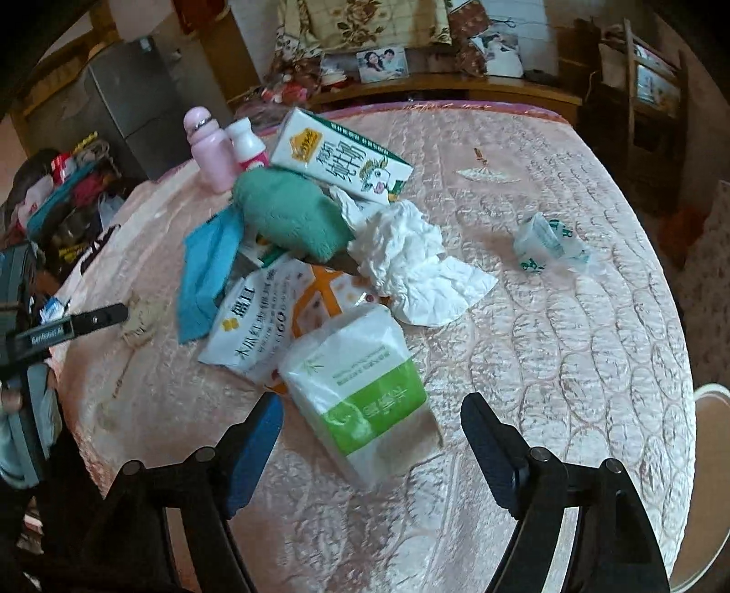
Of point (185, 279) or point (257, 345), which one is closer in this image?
point (257, 345)

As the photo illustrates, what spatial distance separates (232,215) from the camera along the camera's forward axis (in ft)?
0.717

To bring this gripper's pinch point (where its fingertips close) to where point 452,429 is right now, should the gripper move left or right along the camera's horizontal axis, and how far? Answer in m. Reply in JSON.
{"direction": "right", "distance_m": 0.042}

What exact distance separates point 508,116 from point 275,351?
0.549 meters

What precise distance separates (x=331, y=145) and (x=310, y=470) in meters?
0.218

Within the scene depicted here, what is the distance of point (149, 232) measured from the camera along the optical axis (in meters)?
0.427

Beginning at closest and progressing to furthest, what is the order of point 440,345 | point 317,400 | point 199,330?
point 317,400 → point 440,345 → point 199,330

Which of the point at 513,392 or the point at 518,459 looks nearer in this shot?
the point at 518,459

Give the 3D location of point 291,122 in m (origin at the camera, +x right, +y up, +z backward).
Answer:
(-0.055, 0.145, -0.159)

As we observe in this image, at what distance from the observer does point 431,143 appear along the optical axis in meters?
0.324

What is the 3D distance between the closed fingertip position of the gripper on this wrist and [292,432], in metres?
0.056

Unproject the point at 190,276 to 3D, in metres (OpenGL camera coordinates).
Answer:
(-0.151, 0.040, -0.203)

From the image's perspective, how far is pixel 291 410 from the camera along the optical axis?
15.8 centimetres

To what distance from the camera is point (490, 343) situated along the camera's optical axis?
0.502ft

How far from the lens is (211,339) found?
168mm

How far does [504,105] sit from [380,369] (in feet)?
2.091

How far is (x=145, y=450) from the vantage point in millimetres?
161

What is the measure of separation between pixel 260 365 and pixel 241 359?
15mm

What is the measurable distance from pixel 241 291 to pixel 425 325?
0.131m

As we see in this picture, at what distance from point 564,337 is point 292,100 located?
151.8cm

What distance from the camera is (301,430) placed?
150 millimetres

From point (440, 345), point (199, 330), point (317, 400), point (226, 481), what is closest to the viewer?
point (226, 481)

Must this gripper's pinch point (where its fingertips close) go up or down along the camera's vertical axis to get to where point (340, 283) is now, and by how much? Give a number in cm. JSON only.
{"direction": "up", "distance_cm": 5.7}

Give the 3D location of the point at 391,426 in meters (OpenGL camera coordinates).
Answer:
(0.011, -0.045, -0.119)

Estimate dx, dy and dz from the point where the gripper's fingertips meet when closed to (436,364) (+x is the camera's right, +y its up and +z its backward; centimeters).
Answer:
(3.8, 1.4, -2.5)

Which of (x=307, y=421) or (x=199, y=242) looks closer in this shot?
(x=307, y=421)

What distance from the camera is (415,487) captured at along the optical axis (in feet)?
0.393
